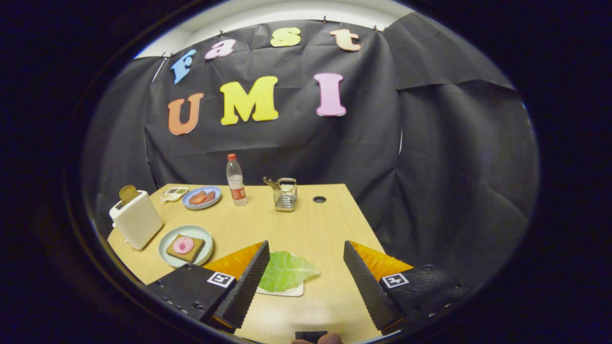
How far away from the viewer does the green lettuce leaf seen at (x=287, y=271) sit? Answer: It's 26.3 cm away.
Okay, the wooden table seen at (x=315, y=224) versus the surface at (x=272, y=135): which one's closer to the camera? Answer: Pretty sure it's the wooden table seen at (x=315, y=224).
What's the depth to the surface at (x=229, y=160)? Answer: That's 52.0 cm.
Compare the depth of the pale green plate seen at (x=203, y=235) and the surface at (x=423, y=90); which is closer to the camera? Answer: Closer: the pale green plate seen at (x=203, y=235)
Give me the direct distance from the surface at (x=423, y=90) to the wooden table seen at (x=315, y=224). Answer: roughly 89.6 cm
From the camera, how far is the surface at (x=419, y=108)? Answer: Somewhere near 58.9 cm.
